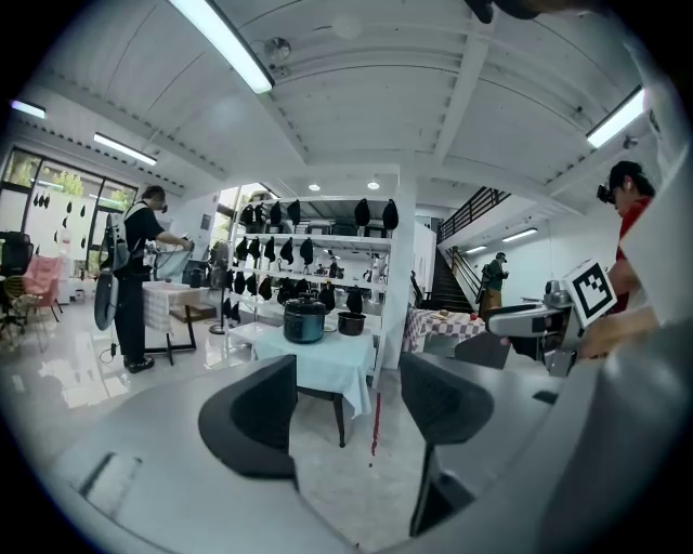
Looking at the spot at (232, 360) and the cooker @ (304, 321), the camera sits closer to the cooker @ (304, 321).
The spot at (205, 190) has a depth from the camera of 9 feet.
The camera is separated from the spot at (363, 223) by 5 feet.
The estimated depth of the spot at (257, 320) from the camera is 8 feet.
Of the spot at (287, 229) and the spot at (423, 393), the lower depth value goes to the spot at (423, 393).
